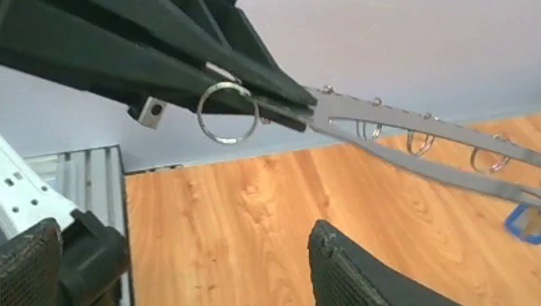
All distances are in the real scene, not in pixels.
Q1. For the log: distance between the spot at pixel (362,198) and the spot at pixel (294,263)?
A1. The distance is about 143 mm.

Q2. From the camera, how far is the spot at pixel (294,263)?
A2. I'd estimate 690 mm.

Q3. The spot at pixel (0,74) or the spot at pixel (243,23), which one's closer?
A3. Looks like the spot at pixel (243,23).

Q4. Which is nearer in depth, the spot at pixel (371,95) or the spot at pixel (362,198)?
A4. The spot at pixel (362,198).

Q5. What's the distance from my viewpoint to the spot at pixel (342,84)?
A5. 882 mm or so.

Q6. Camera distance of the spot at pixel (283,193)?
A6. The depth is 783 mm.

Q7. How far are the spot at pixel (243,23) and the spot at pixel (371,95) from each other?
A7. Around 675 mm.

